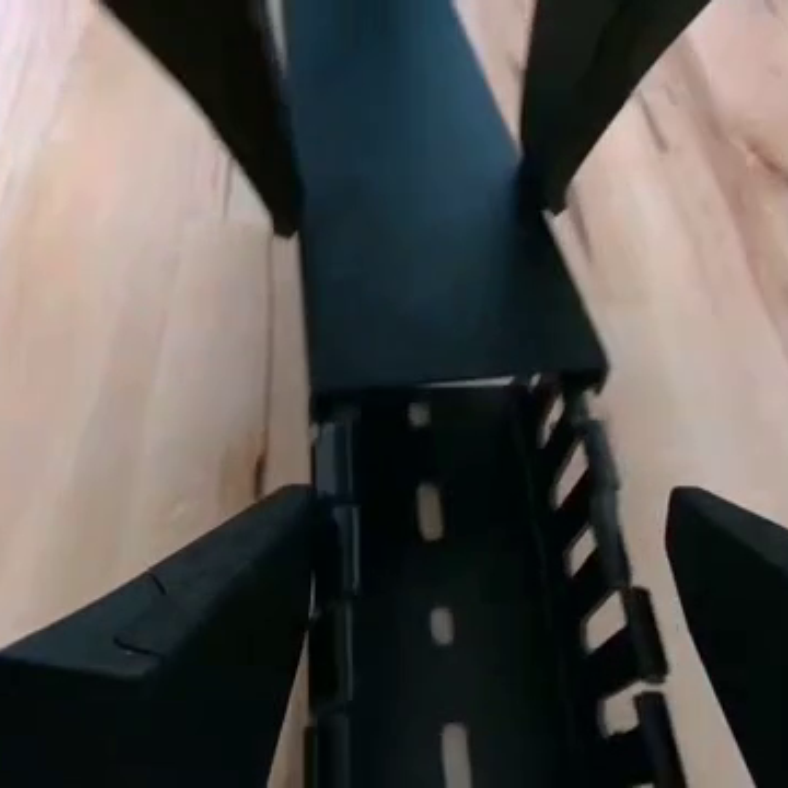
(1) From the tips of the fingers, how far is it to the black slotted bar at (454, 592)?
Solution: ~0.029 m.
